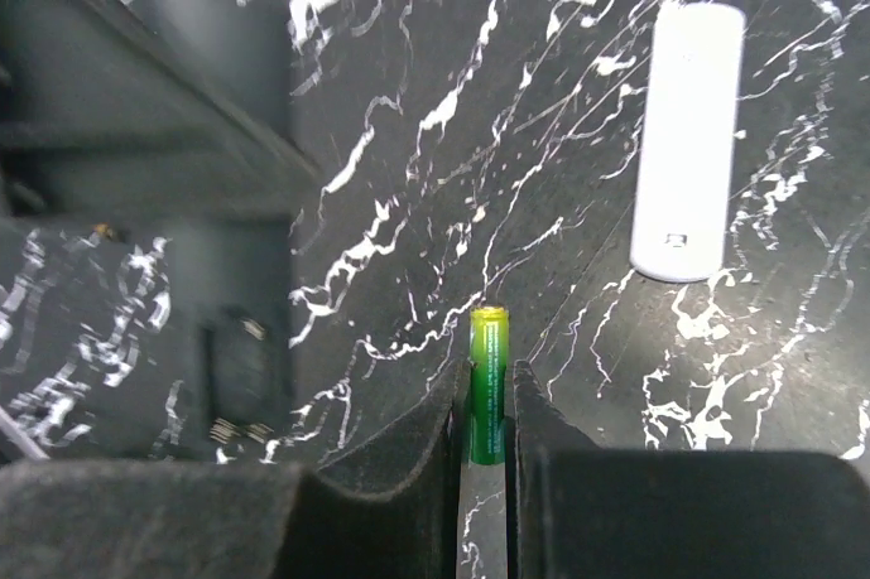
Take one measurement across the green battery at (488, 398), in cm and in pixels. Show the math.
Actual span ≈ 4.2 cm
Opposite edges: (488, 464), (489, 305)
Apparent span = √((489 − 488)² + (464 − 305)²) = 159 px
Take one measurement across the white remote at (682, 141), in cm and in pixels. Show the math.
Actual span ≈ 4.6 cm
Opposite edges: (641, 138), (734, 146)
Apparent span = √((734 − 641)² + (146 − 138)²) = 93 px
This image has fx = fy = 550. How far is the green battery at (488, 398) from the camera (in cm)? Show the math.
Depth = focal length × actual span / apparent span = 550 × 4.2 / 159 = 14.5 cm
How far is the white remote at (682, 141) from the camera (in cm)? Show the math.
Depth = focal length × actual span / apparent span = 550 × 4.6 / 93 = 27.2 cm
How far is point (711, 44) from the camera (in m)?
0.276
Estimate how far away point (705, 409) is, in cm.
27.8
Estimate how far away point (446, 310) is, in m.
0.316
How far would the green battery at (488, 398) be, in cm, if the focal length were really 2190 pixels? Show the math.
Depth = focal length × actual span / apparent span = 2190 × 4.2 / 159 = 57.8 cm
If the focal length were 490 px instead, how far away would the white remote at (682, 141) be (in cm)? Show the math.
Depth = focal length × actual span / apparent span = 490 × 4.6 / 93 = 24.2 cm
